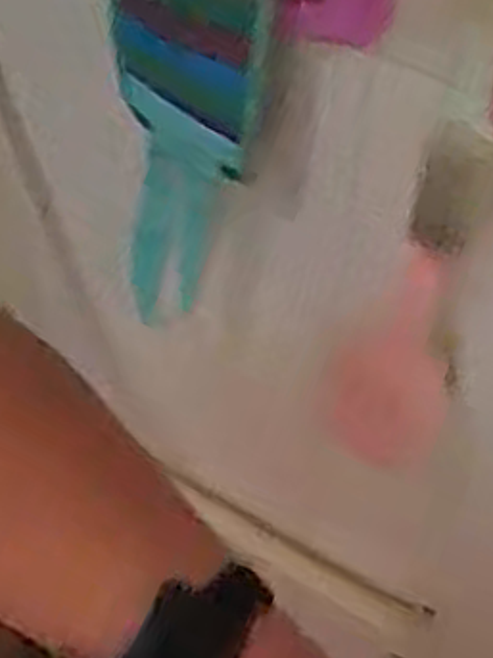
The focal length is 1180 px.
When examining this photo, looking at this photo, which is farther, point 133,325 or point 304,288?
point 133,325

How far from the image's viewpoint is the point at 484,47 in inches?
21.22

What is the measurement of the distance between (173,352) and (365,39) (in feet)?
1.005

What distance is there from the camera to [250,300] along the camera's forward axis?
0.744 m

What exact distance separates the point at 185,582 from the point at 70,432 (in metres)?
0.073

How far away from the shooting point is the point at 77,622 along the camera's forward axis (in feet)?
1.495

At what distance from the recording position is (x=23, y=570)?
45.8cm

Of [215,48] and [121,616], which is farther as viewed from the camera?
[215,48]

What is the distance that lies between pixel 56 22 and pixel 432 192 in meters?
0.224

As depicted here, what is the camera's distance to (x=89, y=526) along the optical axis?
1.493 ft

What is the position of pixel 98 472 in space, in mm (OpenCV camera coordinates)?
(-57, 56, 462)

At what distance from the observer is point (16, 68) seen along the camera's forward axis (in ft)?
2.303

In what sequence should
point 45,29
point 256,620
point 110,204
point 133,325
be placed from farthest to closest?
point 133,325 > point 110,204 > point 45,29 > point 256,620

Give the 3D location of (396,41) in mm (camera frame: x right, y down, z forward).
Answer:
(72, -138, 564)

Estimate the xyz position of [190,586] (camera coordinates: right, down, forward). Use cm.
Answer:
(-2.1, 9.8, 45.2)

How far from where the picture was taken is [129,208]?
27.92 inches

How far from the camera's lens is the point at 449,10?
53.3cm

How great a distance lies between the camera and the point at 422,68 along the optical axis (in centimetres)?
56.7

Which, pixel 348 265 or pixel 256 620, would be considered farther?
pixel 348 265

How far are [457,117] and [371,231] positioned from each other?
9.6cm

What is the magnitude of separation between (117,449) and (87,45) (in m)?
0.263

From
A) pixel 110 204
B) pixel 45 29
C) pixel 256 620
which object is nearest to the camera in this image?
pixel 256 620

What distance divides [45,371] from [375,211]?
0.782 ft
